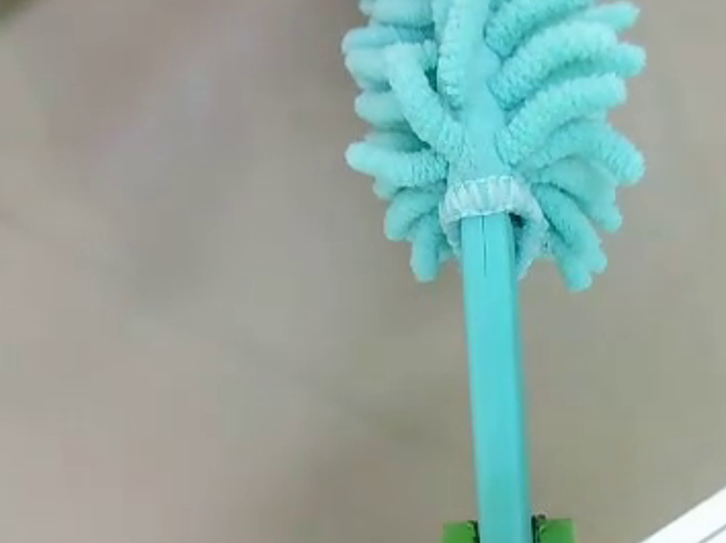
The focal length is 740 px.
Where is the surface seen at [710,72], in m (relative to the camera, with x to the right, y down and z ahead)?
(0.167, -0.102, 0.331)

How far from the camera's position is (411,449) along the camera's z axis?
1.152 feet

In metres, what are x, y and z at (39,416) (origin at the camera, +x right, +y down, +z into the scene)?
(-0.172, 0.072, 0.364)

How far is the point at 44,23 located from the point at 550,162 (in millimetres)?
316

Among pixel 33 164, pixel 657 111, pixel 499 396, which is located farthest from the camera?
pixel 33 164

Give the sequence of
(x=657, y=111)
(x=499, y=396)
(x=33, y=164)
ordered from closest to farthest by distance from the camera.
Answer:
(x=499, y=396) → (x=657, y=111) → (x=33, y=164)

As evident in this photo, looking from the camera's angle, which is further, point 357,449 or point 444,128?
point 357,449

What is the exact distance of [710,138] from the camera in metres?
0.333

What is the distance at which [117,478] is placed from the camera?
363mm

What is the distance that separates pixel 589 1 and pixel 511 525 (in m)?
0.100

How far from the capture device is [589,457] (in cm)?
34.5

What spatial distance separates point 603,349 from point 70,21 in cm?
31.5

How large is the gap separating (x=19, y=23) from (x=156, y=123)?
0.338ft

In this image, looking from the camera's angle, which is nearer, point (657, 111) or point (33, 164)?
point (657, 111)

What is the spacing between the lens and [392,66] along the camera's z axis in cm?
13.1

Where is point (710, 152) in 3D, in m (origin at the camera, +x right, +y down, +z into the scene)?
(0.167, -0.061, 0.333)

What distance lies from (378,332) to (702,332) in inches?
6.26

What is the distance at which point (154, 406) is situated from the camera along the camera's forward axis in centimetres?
35.9

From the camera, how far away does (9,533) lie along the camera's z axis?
0.370 m

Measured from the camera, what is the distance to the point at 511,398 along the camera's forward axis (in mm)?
128

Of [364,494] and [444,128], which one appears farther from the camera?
[364,494]

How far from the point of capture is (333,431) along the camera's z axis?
0.353m

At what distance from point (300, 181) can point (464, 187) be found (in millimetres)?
223
